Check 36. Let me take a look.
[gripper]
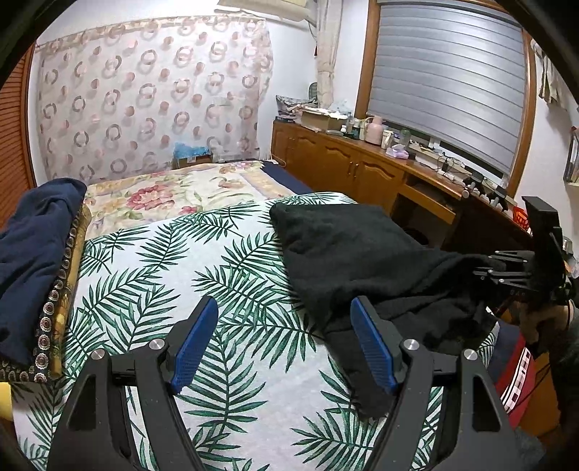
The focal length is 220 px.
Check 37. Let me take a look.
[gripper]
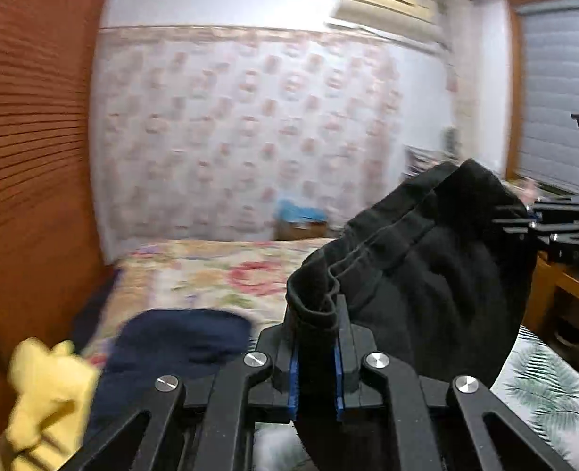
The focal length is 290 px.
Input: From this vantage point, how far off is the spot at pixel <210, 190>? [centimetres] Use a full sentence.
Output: The estimated depth of the spot at pixel <210, 190> from the camera is 190.6 centimeters.
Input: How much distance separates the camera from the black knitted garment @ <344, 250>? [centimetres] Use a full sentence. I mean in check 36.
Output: The distance from the camera to the black knitted garment @ <344, 250> is 26.4 centimeters.
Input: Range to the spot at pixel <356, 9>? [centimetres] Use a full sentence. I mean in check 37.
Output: The camera is separated from the spot at pixel <356, 9> by 150.3 centimeters.
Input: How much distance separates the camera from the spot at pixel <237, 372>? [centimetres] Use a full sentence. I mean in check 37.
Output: Relative to the camera, the spot at pixel <237, 372> sits at a depth of 7.2 centimeters.
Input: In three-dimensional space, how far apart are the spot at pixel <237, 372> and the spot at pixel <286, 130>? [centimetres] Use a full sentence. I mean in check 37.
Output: A string stretched from the spot at pixel <237, 372> to the spot at pixel <286, 130> would measure 195.6 centimeters.
